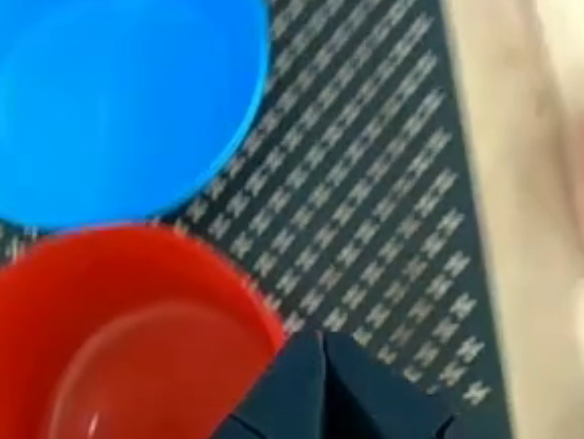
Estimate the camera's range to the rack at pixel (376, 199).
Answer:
25.8 centimetres
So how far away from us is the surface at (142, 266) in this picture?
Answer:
21.0 centimetres
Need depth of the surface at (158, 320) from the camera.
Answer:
22.9 centimetres
